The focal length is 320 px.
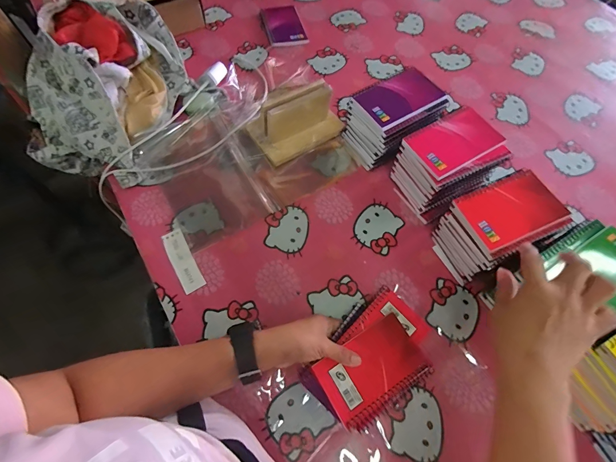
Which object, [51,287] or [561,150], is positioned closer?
[561,150]

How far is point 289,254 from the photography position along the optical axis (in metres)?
0.50

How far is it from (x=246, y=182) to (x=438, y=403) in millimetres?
434

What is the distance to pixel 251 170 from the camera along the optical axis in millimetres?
576

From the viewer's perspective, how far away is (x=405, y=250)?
19.98 inches

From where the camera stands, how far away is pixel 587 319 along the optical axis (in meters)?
0.28

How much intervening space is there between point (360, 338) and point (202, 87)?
1.757 feet

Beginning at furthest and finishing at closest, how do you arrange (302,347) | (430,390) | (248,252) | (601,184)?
1. (601,184)
2. (248,252)
3. (430,390)
4. (302,347)

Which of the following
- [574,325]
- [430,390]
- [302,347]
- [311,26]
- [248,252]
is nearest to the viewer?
[574,325]

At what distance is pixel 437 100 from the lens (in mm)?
506

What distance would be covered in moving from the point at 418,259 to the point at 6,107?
1.12 metres

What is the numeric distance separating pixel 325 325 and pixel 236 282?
151 mm

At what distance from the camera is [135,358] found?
347 mm

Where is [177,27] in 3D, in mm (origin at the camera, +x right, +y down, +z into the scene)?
(-283, -443, 702)

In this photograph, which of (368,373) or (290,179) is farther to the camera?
(290,179)

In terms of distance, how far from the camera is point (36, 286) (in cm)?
134.0

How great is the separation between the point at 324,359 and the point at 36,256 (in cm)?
143.8

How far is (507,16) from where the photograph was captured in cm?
78.2

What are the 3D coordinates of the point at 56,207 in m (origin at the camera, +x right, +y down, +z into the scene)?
(-0.951, -0.090, 1.224)

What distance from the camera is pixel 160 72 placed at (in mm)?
602

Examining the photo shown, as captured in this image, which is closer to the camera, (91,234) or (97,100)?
(97,100)

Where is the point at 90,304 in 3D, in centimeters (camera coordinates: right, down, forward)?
(-95.1, 32.2, 141.3)

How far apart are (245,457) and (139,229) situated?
36.9cm
